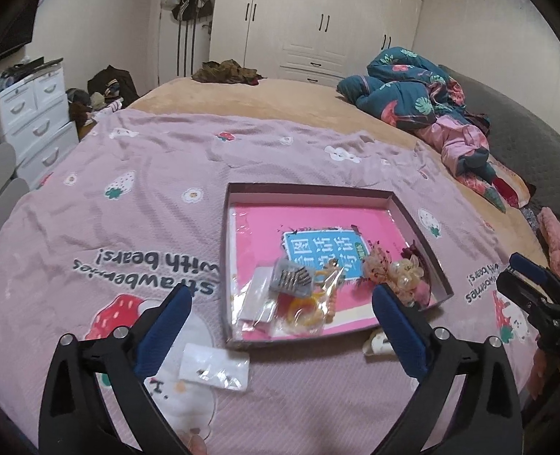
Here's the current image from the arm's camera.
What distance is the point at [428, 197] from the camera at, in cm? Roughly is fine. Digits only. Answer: 44
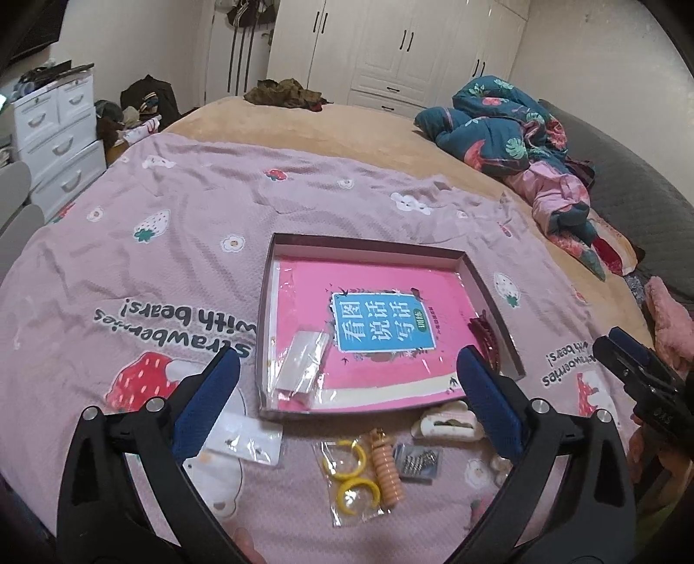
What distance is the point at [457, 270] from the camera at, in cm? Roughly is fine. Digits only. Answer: 42
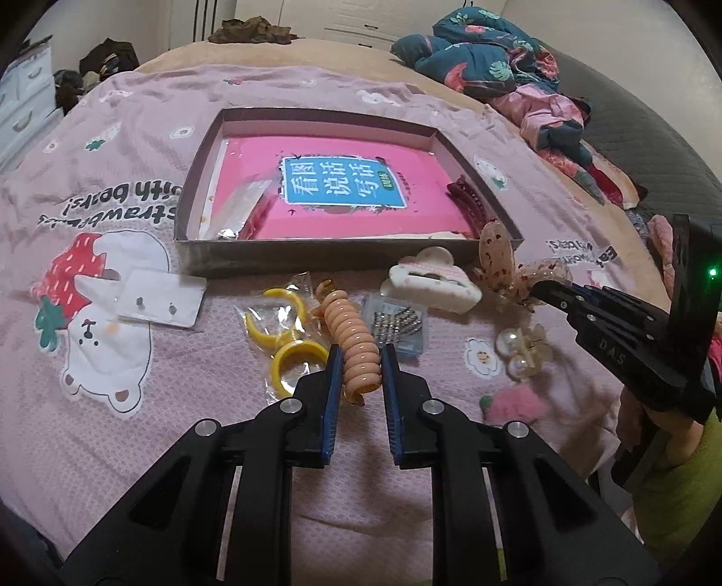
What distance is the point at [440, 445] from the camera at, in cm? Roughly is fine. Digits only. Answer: 6
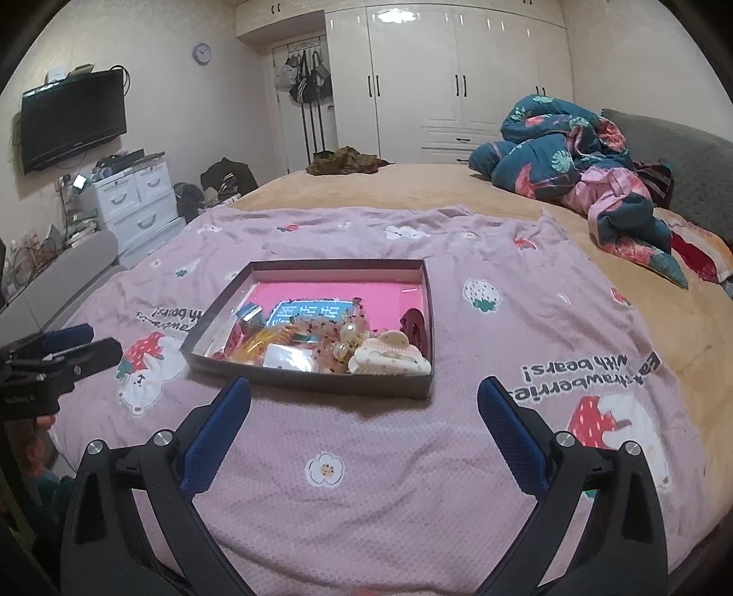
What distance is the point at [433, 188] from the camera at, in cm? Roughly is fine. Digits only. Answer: 101
